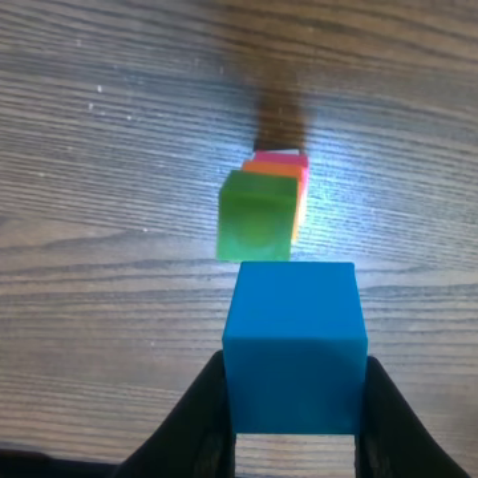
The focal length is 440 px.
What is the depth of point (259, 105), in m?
0.228
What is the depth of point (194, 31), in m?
0.214
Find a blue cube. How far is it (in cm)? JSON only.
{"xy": [294, 337], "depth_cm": 7.6}
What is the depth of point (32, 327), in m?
0.284
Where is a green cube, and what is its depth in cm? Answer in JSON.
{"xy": [259, 197], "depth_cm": 14.4}
